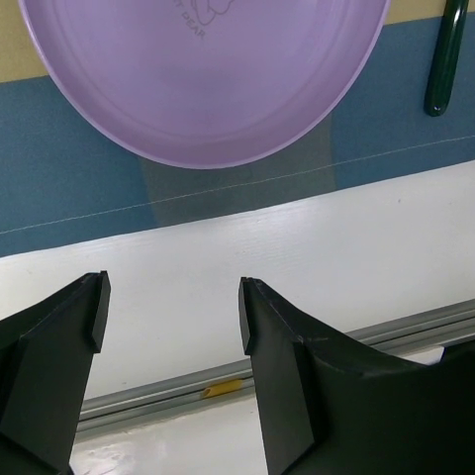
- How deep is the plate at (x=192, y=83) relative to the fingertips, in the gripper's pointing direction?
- 14.3 centimetres
